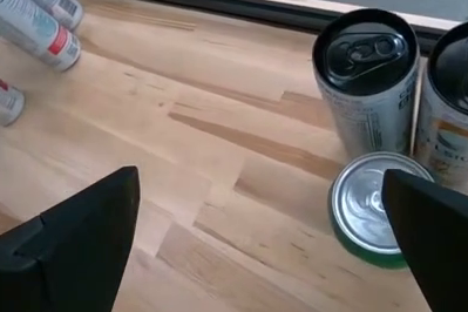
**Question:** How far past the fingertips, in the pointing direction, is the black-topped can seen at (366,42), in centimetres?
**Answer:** About 11.1 cm along the axis.

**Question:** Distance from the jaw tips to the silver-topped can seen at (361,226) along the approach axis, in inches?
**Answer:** Approx. 2.6 in.

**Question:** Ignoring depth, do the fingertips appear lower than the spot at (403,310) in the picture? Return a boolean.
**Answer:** False.

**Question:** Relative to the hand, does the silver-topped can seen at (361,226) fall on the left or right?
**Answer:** The answer is right.

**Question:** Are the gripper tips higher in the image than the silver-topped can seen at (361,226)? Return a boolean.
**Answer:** True.

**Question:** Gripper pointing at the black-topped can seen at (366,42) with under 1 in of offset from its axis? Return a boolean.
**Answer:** False

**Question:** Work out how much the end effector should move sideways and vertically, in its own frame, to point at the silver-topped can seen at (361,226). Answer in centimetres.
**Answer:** Move 5.4 cm to the right and 6.5 cm down.

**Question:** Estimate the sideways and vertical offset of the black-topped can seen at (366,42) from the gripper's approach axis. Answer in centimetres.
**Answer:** In the gripper's frame, pointing the fingers straight at the black-topped can seen at (366,42) calls for a shift of 6.0 cm to the right and 2.1 cm up.

